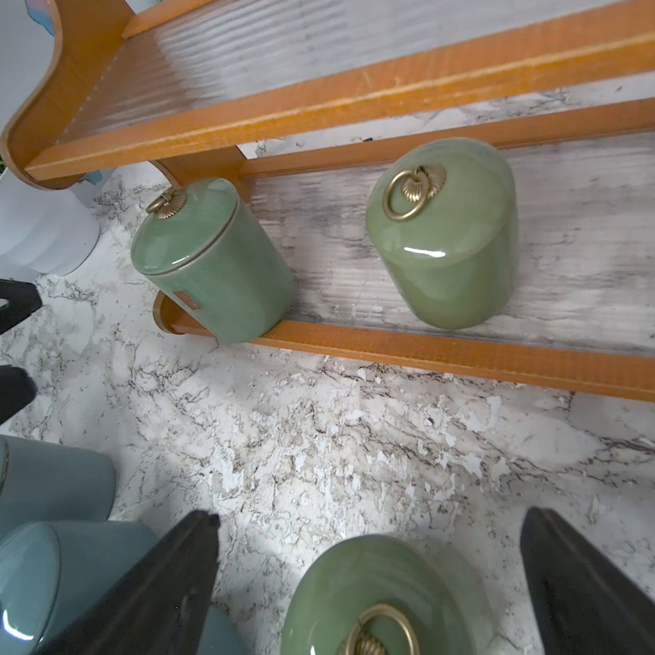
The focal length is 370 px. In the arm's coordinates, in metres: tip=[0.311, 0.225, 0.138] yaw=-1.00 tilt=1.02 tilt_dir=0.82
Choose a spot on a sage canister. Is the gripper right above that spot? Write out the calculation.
Sage canister: at (378, 590)
Spot straight below the gripper: (448, 539)
Offset right in the image ~ -0.008 m
Offset up in the image ~ -0.015 m
Image right, in the arm's axes = (cos(yaw), sin(yaw)) = (cos(-1.00), sin(-1.00)) = (0.540, -0.841)
Image up, in the arm's axes = (-sin(yaw), cos(yaw)) = (0.841, 0.540)
Move = offset right * image right + offset up * image up = -0.008 * (0.540, -0.841) + (-0.015) * (0.841, 0.540) = (-0.017, -0.001) m
New position = tip + move = (0.311, 0.225) + (-0.017, -0.001) = (0.294, 0.224) m
Length of the move = sqrt((-0.017)**2 + (-0.001)**2) = 0.017 m
Lined up (within 0.02 m)? 0.017 < 0.02, so yes
